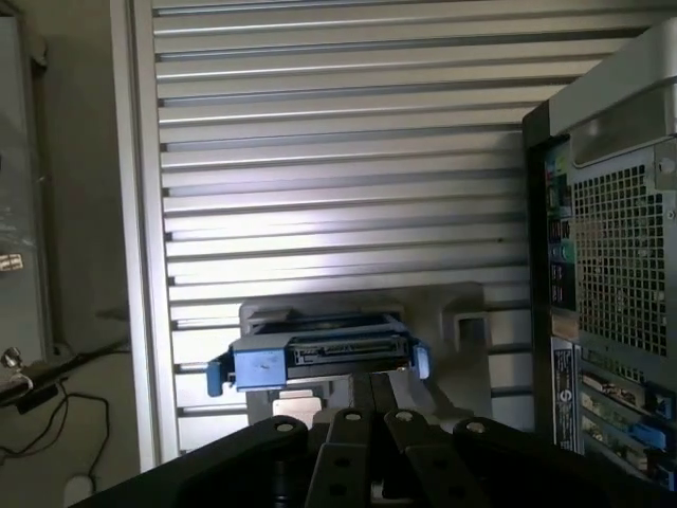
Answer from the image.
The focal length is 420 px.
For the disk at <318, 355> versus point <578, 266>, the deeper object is point <578, 266>.
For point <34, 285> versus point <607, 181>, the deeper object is point <34, 285>.
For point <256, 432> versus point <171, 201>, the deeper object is point <171, 201>.
